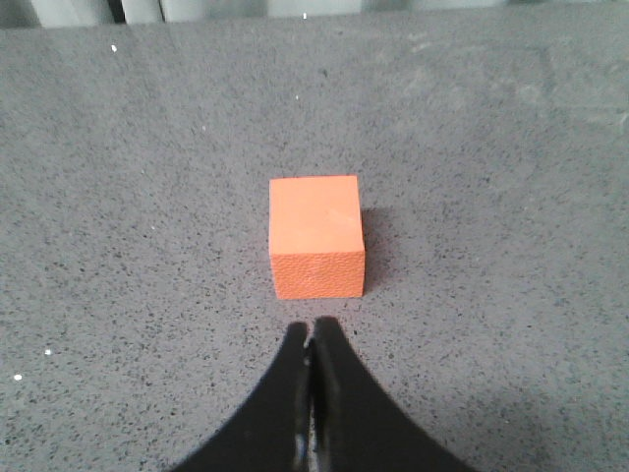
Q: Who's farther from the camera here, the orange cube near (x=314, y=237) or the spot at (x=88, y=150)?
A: The spot at (x=88, y=150).
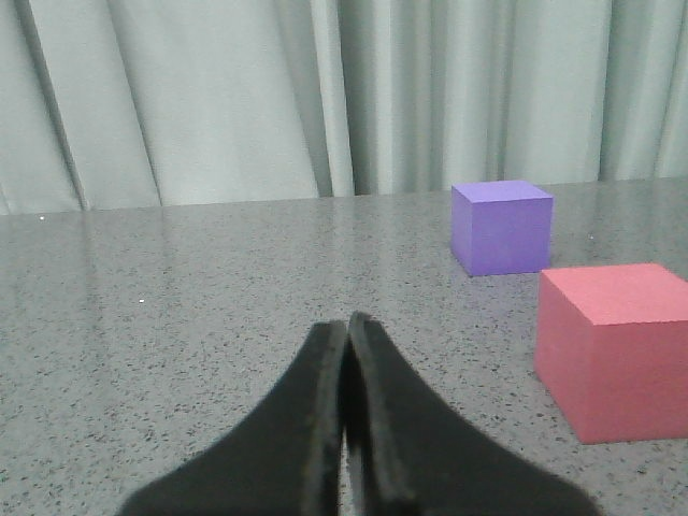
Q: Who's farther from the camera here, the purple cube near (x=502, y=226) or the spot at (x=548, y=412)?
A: The purple cube near (x=502, y=226).
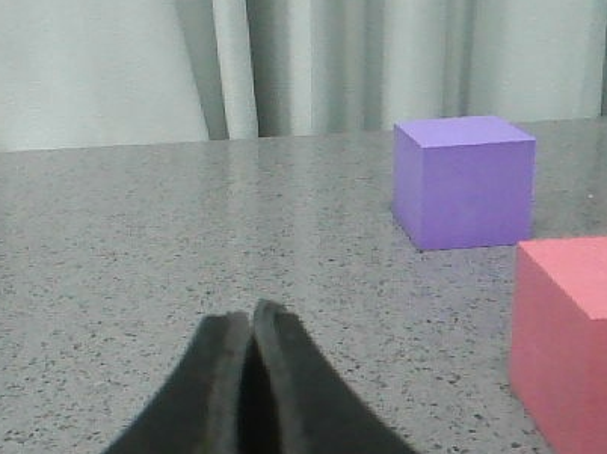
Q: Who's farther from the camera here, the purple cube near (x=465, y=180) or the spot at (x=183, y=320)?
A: The purple cube near (x=465, y=180).
